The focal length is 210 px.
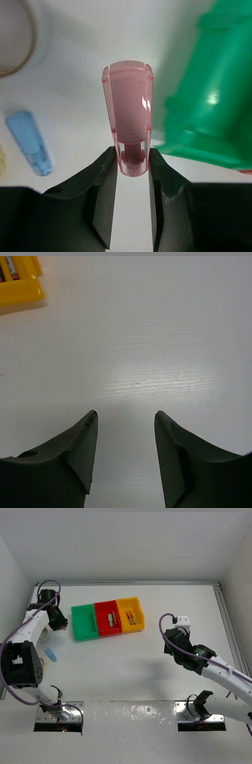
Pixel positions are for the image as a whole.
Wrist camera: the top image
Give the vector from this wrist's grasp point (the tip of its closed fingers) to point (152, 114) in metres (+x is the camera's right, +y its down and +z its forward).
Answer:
(0.027, -0.032, 0.096)

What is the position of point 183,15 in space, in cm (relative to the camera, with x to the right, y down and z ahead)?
(5.9, -11.3, 20.5)

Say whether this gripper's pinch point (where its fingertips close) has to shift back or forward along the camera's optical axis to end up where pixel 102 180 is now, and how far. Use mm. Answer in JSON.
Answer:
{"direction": "back", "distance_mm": 60}

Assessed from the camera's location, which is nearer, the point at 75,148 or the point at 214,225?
the point at 214,225

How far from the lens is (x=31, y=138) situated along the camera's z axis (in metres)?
0.232

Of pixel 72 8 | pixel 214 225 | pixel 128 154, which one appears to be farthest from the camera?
pixel 72 8

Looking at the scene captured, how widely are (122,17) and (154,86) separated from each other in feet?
0.254

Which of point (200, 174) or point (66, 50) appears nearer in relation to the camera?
point (66, 50)

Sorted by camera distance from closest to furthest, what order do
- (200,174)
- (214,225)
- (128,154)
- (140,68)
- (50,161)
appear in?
(214,225)
(140,68)
(128,154)
(50,161)
(200,174)

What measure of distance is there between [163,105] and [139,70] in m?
0.141

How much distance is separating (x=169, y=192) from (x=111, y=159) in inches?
2.29

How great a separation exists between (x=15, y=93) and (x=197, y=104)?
18.8 cm

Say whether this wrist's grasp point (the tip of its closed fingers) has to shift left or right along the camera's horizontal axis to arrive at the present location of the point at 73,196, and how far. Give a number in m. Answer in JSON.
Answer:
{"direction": "left", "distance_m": 0.020}

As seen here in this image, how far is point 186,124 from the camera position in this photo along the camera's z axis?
0.204 metres

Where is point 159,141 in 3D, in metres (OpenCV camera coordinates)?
(0.043, 0.020, 0.261)

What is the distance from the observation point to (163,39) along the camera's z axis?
21.3cm

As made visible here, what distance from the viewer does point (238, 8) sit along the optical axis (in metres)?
0.162

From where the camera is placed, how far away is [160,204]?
0.057 metres

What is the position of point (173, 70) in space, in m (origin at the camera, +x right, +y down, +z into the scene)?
(0.053, -0.061, 0.226)

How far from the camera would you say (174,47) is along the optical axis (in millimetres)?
216

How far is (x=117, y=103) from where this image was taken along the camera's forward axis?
4.34 inches

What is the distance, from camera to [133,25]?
20.6cm

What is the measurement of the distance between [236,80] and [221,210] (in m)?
0.242

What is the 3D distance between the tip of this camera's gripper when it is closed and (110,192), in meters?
0.043

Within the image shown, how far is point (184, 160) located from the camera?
0.911 ft

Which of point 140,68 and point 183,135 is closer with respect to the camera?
point 140,68
